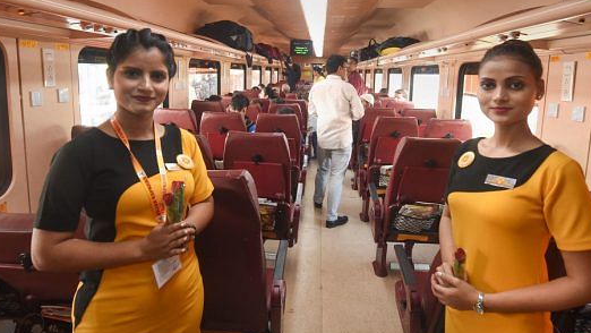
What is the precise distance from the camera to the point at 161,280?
140 cm

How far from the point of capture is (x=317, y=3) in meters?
6.50

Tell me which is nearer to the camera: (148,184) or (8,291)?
(148,184)

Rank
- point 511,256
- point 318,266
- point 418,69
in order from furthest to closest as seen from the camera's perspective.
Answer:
point 418,69
point 318,266
point 511,256

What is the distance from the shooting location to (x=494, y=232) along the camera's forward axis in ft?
4.10

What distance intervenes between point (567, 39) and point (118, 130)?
352 cm

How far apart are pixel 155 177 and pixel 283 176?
2245 mm

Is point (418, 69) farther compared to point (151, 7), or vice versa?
point (418, 69)

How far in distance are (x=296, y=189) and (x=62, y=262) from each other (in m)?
3.39

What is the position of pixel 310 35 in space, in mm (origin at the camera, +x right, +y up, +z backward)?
(556, 4655, -13584)

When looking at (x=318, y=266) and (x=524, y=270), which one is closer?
(x=524, y=270)

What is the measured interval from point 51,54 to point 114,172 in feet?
11.1

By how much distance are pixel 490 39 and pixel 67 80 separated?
4243 millimetres

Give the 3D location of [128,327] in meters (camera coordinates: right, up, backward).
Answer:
(-0.57, -0.55, -1.37)

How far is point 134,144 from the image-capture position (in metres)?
1.39

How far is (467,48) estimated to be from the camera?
4.27 metres

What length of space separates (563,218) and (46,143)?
4.38 metres

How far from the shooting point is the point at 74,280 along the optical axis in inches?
73.1

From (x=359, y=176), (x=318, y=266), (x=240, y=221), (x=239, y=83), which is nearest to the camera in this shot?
(x=240, y=221)

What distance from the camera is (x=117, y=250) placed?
129cm

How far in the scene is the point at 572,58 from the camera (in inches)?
132

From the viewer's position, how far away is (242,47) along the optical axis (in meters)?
8.86

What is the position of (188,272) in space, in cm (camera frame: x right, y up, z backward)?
(-42, -41, -155)
